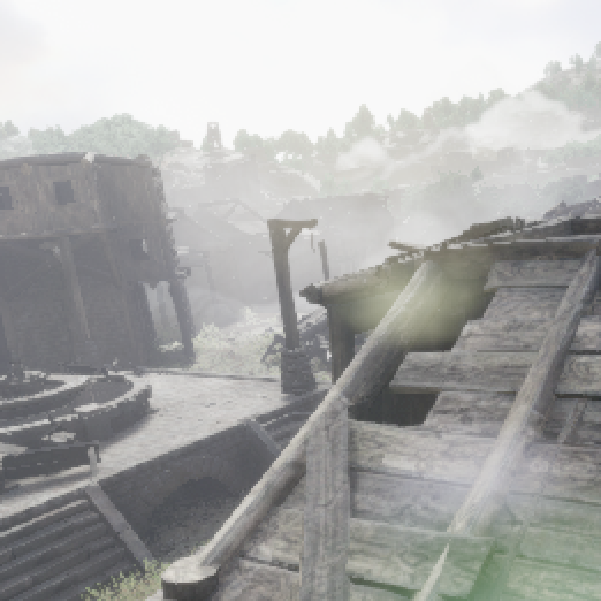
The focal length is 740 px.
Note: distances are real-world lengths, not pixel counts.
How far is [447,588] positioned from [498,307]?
13.1 feet

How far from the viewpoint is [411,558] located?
610cm

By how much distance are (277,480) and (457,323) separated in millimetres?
3691

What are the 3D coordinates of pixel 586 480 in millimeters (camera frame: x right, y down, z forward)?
(2485, 1566, 5959)

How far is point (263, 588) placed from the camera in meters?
6.76

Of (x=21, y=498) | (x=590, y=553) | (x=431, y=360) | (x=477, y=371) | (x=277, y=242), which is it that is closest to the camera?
(x=590, y=553)

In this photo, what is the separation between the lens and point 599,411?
21.6 ft

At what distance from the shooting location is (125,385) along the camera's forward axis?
891 inches

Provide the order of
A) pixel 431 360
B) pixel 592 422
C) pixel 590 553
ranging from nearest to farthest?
pixel 590 553, pixel 592 422, pixel 431 360

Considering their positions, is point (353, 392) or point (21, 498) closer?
point (353, 392)

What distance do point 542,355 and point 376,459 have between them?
6.76ft

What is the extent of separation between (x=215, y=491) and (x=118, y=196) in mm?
20919

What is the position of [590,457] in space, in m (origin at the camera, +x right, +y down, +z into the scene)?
(2.60, 1.40, 6.14)

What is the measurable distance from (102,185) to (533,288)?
30.0m

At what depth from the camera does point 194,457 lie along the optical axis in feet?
56.5

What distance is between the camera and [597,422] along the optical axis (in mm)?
6483

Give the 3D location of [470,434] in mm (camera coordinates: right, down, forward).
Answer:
(1728, 1355, 7140)

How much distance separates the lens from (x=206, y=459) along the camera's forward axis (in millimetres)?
17483

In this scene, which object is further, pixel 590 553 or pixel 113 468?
pixel 113 468

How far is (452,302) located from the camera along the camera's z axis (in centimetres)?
1032

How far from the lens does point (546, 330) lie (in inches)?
308

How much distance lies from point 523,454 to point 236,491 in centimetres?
1248

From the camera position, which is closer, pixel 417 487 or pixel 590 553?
pixel 590 553
